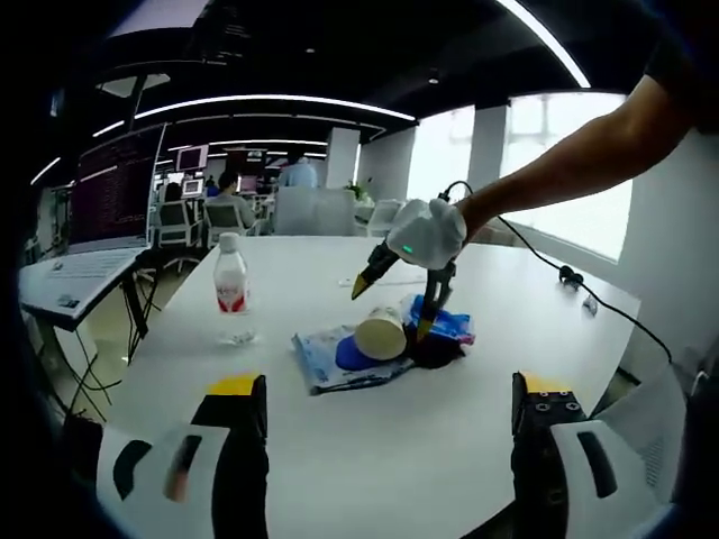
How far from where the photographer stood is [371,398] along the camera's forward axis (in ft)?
0.929

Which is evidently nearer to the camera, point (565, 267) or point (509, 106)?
point (565, 267)

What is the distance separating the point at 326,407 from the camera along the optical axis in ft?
0.846

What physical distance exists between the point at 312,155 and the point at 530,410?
6287 mm

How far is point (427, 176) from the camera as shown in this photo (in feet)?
13.167

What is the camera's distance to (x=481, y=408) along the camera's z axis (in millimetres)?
273

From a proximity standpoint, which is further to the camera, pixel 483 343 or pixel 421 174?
pixel 421 174

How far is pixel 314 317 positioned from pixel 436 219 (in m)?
0.323

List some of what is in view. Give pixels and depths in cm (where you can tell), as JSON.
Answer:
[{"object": "blue-and-white plastic packet", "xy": [326, 362], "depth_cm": 32.7}, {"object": "clear water bottle", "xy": [230, 286]}, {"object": "blue round lid", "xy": [351, 355], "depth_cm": 34.1}, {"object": "small blue packet", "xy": [447, 321], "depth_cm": 41.2}, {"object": "laptop", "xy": [90, 265]}, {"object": "white paper cup", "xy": [382, 335], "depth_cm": 33.0}]

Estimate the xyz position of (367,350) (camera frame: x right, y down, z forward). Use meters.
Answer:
(-0.020, 0.108, 0.338)

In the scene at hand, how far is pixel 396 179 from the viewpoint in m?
4.912

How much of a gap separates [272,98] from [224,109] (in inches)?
54.65

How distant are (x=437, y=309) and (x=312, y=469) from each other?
0.252m

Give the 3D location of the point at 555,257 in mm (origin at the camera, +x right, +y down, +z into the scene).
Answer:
(1843, -209, 2039)

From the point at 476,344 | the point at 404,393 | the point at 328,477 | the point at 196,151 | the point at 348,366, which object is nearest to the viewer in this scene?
the point at 328,477

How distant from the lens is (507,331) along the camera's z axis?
0.477 m

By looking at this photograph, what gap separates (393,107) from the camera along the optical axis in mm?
3768

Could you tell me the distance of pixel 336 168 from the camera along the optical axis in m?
5.098
